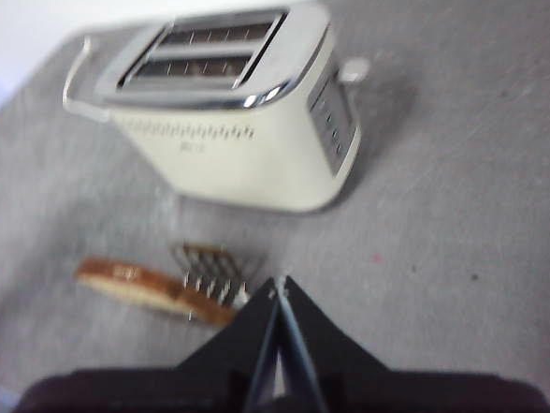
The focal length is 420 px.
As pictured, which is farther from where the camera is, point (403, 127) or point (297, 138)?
point (403, 127)

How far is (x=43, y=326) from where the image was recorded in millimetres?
526

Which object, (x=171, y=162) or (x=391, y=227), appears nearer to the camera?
(x=391, y=227)

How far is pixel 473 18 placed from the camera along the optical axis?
1.930 ft

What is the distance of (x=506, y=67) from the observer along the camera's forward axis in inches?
20.26

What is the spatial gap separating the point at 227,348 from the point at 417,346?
322 mm

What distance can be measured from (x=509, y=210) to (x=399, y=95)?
8.48 inches

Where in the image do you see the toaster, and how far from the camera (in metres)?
(243, 141), 0.393 metres

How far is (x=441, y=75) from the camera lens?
545 millimetres

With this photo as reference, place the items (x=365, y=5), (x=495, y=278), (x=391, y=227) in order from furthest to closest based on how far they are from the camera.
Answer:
(x=365, y=5)
(x=391, y=227)
(x=495, y=278)

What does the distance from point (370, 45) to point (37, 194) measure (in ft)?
1.908

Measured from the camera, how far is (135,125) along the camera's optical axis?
0.451 metres

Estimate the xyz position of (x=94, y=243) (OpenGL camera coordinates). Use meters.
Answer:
(-0.248, -0.051, -0.583)

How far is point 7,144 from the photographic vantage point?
2.759 ft

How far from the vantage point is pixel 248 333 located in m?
0.092

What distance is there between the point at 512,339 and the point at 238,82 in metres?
0.312

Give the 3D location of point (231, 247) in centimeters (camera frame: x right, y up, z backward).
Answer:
(-5.1, -4.9, -49.9)

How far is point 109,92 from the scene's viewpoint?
43.9 cm
